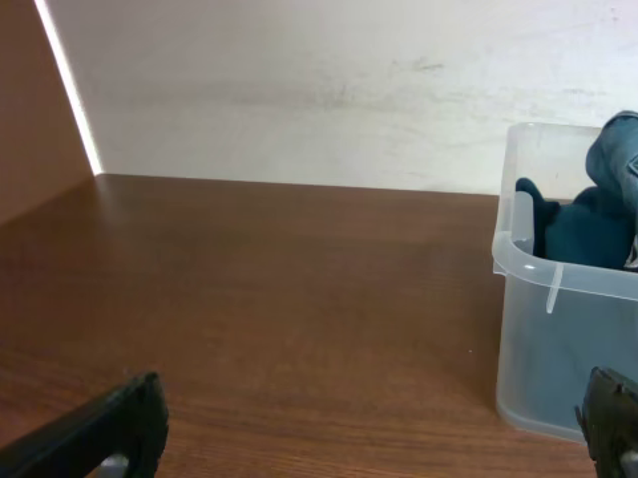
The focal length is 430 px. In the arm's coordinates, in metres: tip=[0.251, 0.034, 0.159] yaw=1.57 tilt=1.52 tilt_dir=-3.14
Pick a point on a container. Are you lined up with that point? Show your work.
Container: at (577, 331)
Spot straight below the gripper: below the image
Error right in the image: about 0.103 m
Error up in the image: about 0.105 m
Image right, in the arm's axes = (cos(yaw), sin(yaw)) = (cos(1.57), sin(1.57)) = (0.001, 1.000)
Image up, in the arm's axes = (-sin(yaw), cos(yaw)) = (-1.000, 0.001)
Move = error right * image right + error up * image up = 0.103 * (0.001, 1.000) + 0.105 * (-1.000, 0.001) = (-0.105, 0.103) m
New position = tip + move = (0.251, 0.034) + (-0.105, 0.103) = (0.146, 0.137) m
Distance to move = sqrt((-0.105)^2 + 0.103^2) = 0.147 m
Lined up (within 0.02 m)? 0.147 >= 0.02, so no
